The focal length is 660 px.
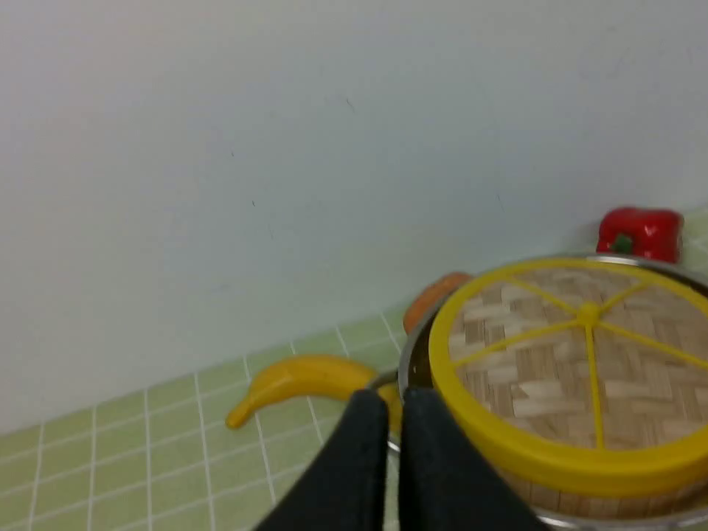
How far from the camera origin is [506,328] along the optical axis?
1.541 ft

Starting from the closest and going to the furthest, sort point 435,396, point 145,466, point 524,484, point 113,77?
point 435,396, point 524,484, point 113,77, point 145,466

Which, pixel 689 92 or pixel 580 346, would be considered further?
pixel 689 92

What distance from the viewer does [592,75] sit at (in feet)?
2.001

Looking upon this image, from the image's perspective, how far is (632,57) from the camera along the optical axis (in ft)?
2.007

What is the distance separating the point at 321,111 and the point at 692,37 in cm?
36.2

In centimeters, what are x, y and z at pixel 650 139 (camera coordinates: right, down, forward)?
(30.0, -12.7, 66.8)

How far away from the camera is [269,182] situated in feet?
1.857

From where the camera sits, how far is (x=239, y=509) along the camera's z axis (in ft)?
1.658

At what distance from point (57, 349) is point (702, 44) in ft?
2.145

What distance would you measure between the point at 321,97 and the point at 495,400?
0.909 ft

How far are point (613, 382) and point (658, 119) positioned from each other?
352 millimetres

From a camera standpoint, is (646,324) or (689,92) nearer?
(646,324)

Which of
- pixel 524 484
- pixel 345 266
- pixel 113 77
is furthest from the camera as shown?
pixel 345 266

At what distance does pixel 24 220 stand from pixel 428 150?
335 mm

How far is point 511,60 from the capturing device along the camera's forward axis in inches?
22.68

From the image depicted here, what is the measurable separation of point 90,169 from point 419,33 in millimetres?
279

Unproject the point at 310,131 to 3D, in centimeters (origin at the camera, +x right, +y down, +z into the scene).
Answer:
(-3.6, -11.1, 55.4)

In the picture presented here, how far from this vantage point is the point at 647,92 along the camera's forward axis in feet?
2.093

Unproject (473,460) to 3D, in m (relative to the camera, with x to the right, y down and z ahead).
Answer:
(0.016, 0.026, 0.089)

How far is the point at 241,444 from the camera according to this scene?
558 millimetres

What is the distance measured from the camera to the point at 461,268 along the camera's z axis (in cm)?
68.1

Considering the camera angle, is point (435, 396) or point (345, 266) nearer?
point (435, 396)
